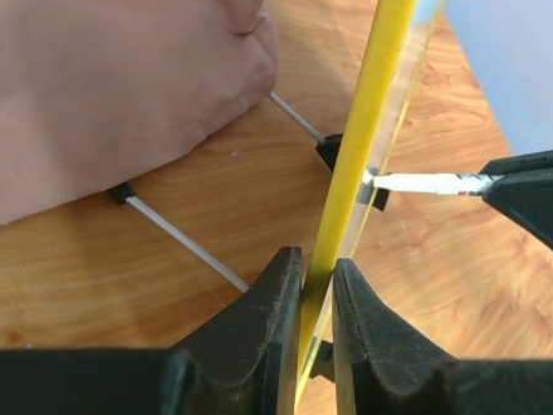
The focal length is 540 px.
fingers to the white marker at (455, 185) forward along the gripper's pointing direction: 0.081 meters.
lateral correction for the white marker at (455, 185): Right.
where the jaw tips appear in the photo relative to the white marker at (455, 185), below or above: Below.
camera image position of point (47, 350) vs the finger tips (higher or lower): Lower.
